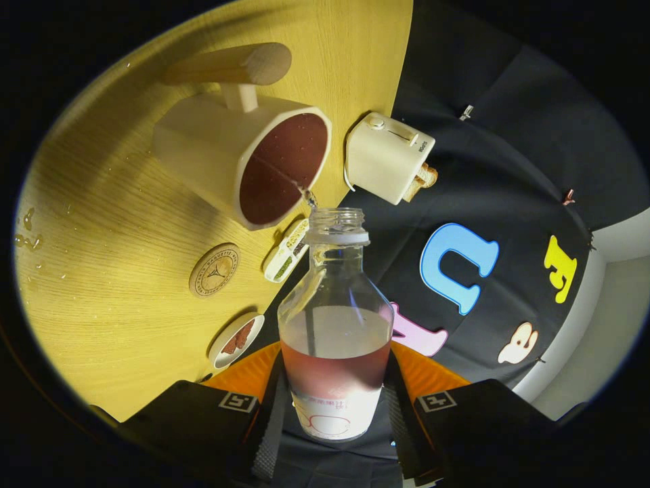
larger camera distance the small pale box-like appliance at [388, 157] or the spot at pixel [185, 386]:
the small pale box-like appliance at [388, 157]
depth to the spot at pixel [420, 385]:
8 centimetres
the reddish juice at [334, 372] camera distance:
9 centimetres
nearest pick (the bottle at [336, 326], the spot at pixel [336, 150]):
the bottle at [336, 326]
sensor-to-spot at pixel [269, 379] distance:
9 centimetres
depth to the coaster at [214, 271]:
29 centimetres
